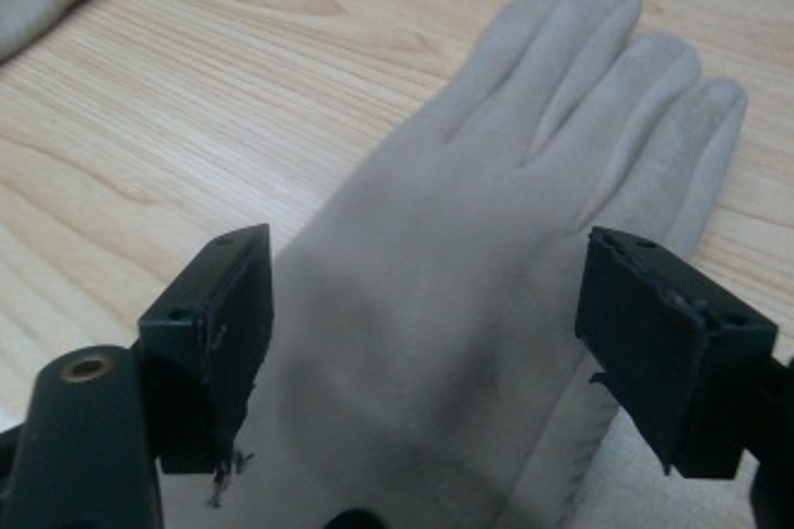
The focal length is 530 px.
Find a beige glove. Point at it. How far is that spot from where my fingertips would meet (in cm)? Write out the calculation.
Where the fingertips would meet: at (415, 270), depth ≈ 11.2 cm
Beige glove: at (429, 417), depth ≈ 11.3 cm
Forward = object depth - fingertip depth = 11.3 - 11.2 = 0.1 cm
Right of the fingertips ≈ 0.3 cm
Down from the fingertips ≈ 3.2 cm
Straight-line distance = √(forward² + right² + down²) = √(0.1² + 0.3² + 3.2²) = 3.2 cm
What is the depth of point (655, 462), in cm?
10.5
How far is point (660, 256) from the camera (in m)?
0.082
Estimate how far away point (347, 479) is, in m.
0.106
